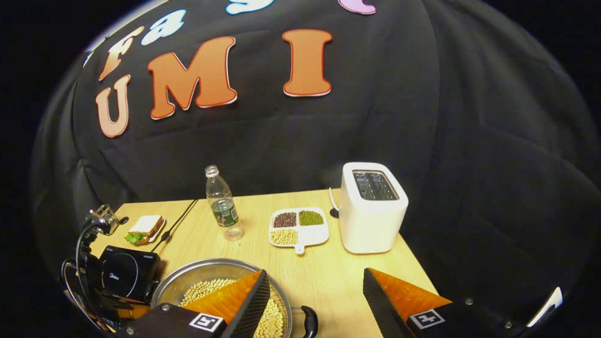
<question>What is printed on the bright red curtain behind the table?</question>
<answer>The curtain behind the table is black, not bright red, and it has large colourful letters on it.</answer>
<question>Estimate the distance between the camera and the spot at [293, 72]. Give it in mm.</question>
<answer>542 millimetres</answer>
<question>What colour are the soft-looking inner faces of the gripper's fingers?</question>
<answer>They are orange.</answer>
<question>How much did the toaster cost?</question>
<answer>The photo can't show what the toaster cost, so I can't tell.</answer>
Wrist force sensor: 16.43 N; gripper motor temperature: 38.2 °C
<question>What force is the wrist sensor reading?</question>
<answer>16.43 N</answer>
